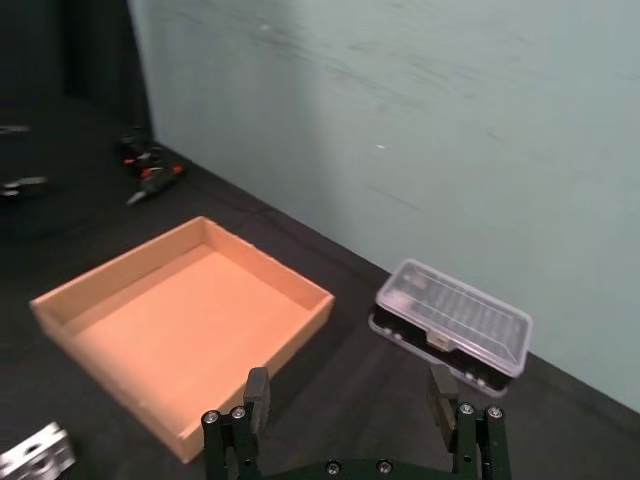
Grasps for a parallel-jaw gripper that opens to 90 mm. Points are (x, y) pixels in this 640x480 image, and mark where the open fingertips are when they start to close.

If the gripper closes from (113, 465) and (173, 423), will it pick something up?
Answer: No

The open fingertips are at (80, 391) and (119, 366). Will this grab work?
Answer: Yes

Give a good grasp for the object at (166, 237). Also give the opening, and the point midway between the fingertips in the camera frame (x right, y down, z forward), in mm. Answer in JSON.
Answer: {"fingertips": [[73, 397], [130, 365]], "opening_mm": 48, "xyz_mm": [-185, 120, 335]}

